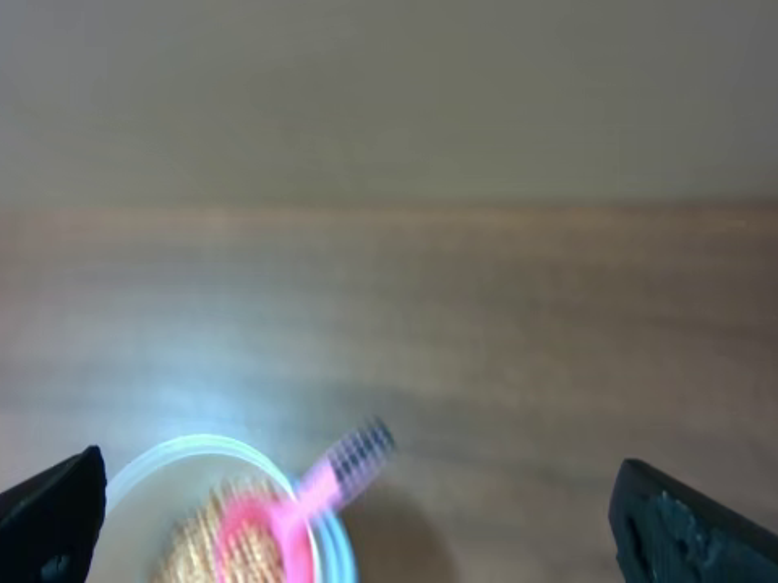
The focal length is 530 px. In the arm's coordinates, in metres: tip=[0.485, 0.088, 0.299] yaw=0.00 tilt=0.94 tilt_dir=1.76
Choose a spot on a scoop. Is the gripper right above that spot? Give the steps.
Scoop: pixel (341, 475)
Spot straight below the gripper: (475, 547)
Offset right in the picture ≈ -0.059 m
Offset up in the picture ≈ 0.032 m
Picture right, in the arm's axes = (cos(yaw), sin(yaw)) = (cos(0.00), sin(0.00)) = (1.000, 0.000)
Picture up, in the arm's axes = (-sin(yaw), cos(yaw)) = (0.000, 1.000)
Move = offset right * picture right + offset up * picture up = -0.059 * (1.000, 0.000) + 0.032 * (0.000, 1.000) = (-0.059, 0.032) m
Goal = tip + move = (0.485, 0.088) + (-0.059, 0.032) = (0.426, 0.120) m
Length of the move = sqrt((-0.059)^2 + 0.032^2) = 0.067 m
Lined up (within 0.02 m)? 0.067 >= 0.02, so no
